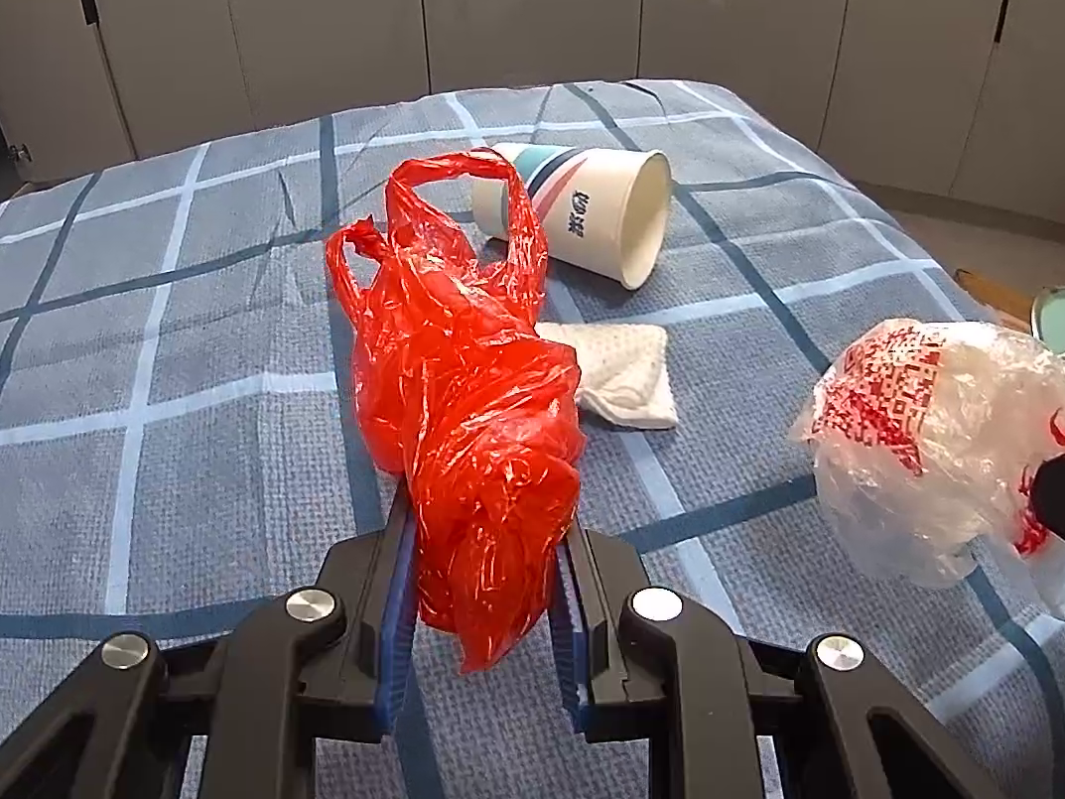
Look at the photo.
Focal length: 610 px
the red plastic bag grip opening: 4.6 cm
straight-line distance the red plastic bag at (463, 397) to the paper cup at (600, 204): 17.3 cm
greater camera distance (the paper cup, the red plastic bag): The paper cup
